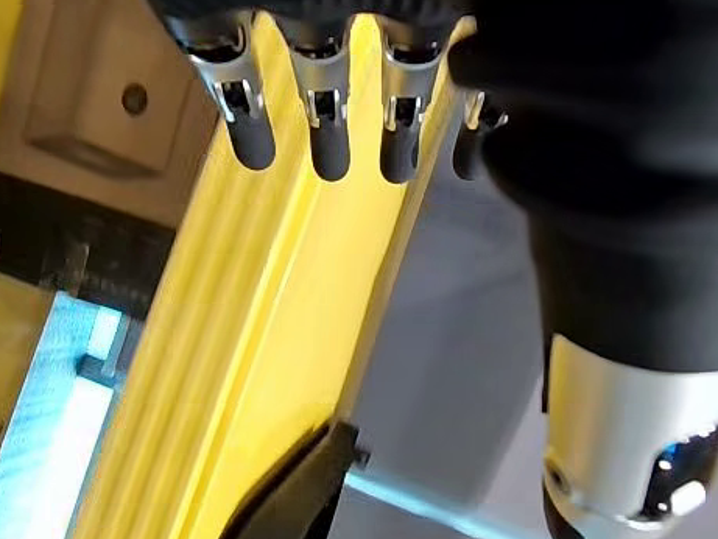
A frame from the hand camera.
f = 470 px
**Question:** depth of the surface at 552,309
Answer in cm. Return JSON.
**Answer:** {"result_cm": 7.8}

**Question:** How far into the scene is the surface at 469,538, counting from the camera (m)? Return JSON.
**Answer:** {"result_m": 0.853}

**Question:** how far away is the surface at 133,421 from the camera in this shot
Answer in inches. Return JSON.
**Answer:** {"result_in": 8.4}

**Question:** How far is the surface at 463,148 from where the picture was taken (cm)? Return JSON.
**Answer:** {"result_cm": 12.4}

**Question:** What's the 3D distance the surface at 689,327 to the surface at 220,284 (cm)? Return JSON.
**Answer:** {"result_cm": 18.8}

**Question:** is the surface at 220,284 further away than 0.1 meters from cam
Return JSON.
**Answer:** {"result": true}

